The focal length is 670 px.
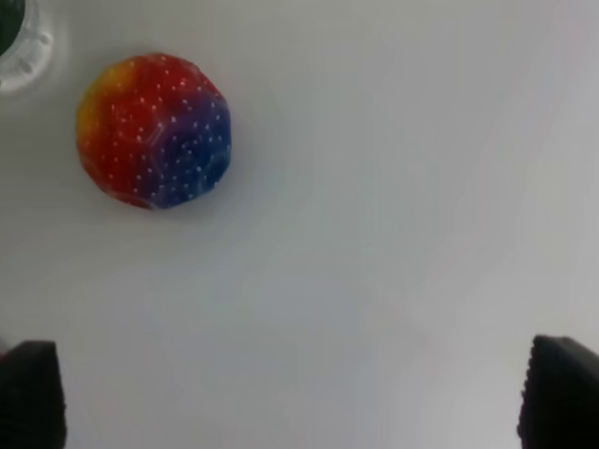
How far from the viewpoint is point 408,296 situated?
0.330m

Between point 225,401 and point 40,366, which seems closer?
point 40,366

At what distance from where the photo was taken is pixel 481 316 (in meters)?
0.329

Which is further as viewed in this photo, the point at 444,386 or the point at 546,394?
the point at 444,386

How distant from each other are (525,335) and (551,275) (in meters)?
0.032

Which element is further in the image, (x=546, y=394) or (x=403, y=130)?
(x=403, y=130)

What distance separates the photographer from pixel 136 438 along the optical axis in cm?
32.5

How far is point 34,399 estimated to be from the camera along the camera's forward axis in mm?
113

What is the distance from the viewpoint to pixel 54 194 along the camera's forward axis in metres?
0.331

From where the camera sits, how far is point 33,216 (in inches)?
13.02

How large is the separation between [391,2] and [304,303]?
0.514ft

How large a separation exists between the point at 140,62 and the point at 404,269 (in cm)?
15.7

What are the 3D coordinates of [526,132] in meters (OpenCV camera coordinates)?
(0.112, -0.045, 0.335)

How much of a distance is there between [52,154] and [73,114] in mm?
23

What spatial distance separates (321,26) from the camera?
0.337 metres

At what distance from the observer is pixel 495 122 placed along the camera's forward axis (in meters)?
0.335

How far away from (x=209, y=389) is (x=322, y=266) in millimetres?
82

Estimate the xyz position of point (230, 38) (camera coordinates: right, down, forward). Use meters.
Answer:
(-0.035, -0.094, 0.336)

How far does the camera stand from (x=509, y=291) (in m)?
0.330

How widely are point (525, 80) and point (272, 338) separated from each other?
0.587 feet

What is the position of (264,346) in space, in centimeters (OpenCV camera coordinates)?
(-1.7, 6.0, 32.8)
